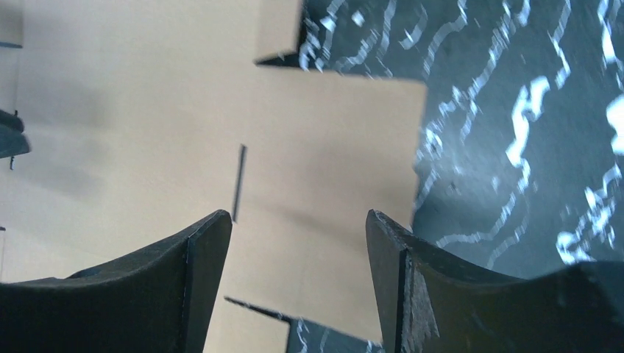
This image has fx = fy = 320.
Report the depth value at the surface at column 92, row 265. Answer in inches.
11 in
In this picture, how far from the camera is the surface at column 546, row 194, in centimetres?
19 cm
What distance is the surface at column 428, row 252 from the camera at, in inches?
4 in
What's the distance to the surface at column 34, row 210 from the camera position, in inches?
12 in
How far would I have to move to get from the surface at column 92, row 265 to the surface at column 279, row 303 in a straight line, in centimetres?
19 cm
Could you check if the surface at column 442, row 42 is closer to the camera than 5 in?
No
